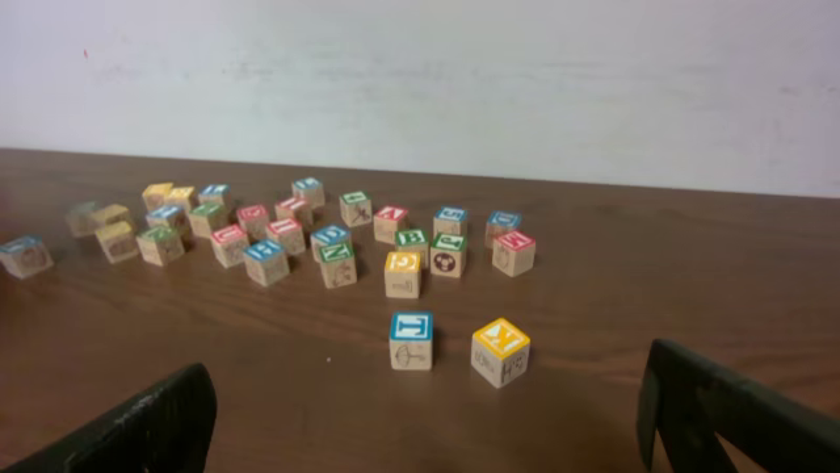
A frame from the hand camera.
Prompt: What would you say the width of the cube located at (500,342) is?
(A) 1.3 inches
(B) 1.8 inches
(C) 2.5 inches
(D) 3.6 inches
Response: B

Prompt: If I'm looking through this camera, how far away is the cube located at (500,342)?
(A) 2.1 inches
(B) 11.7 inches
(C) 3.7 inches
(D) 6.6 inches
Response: B

